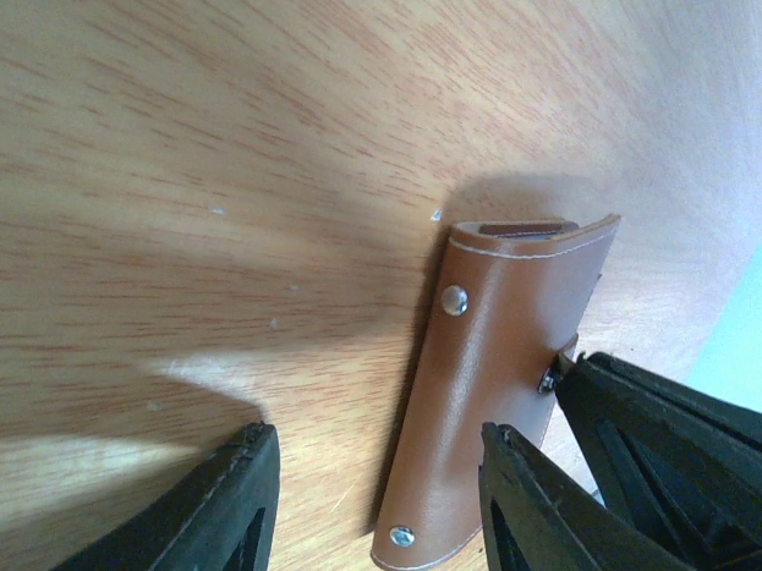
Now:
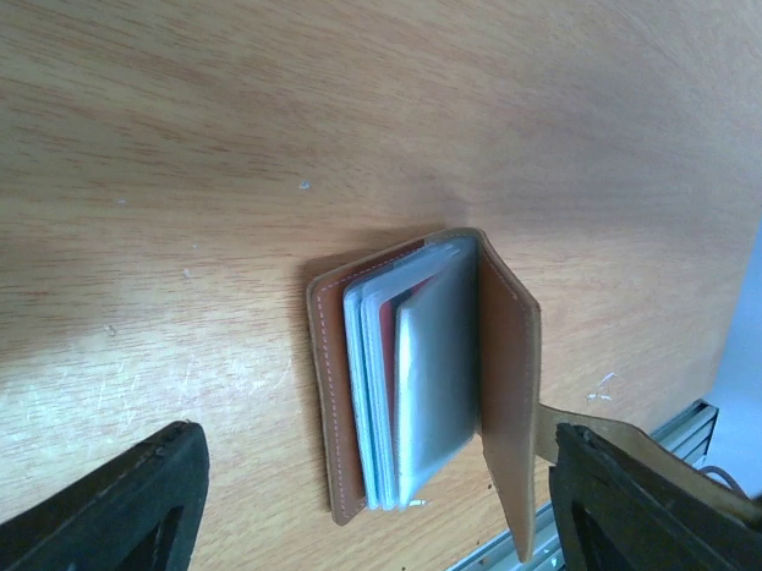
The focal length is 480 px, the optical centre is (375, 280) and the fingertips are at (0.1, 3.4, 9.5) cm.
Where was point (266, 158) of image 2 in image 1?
[407, 177]
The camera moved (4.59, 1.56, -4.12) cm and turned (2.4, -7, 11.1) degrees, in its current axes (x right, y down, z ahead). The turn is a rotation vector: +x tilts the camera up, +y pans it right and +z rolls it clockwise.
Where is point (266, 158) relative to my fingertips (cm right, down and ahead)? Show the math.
Same point in image 1: (407, 177)
Lens distortion: small
Corrected for the turn = (407, 177) rotated by (-2.4, 7, -11.1) degrees = (447, 187)
Shift in x = 447 - 266 = 181 px
Pixels from centre = 447 - 375 = 72 px
Depth = (focal length * move right - pixels from centre * move ahead) / shift = (480 * 4.59 - 72 * (-4.12)) / 181 = (2203.2 - (-296.64)) / 181 = 2499.84 / 181 = 13.8 cm
Right of the camera = (x - centre x) * depth / focal length = (266 - 375) * 13.8 / 480 = -3.1 cm
Down from the camera = (y - centre y) * depth / focal length = (158 - 280) * 13.8 / 480 = -3.5 cm
Offset = (right, down, depth) - fingertips = (-3.1, -3.5, 13.8) - (0.1, 3.4, 9.5) = (-3.2, -6.9, 4.3) cm
Would the fingertips close on that exact spot? no
